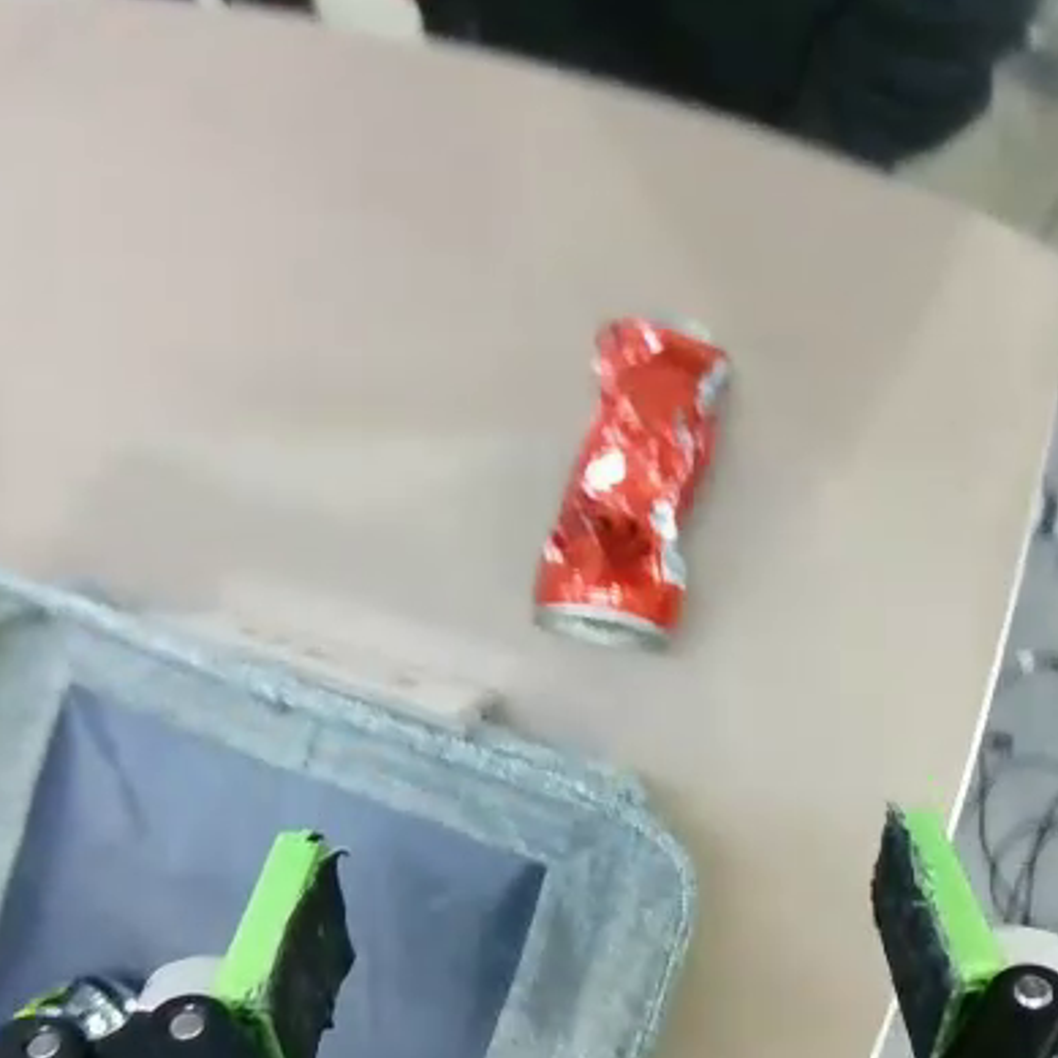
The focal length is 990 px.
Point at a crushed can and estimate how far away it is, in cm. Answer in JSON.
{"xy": [637, 482], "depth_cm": 35.4}
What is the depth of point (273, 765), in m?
0.354
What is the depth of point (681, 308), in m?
0.411
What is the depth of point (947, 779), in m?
0.371
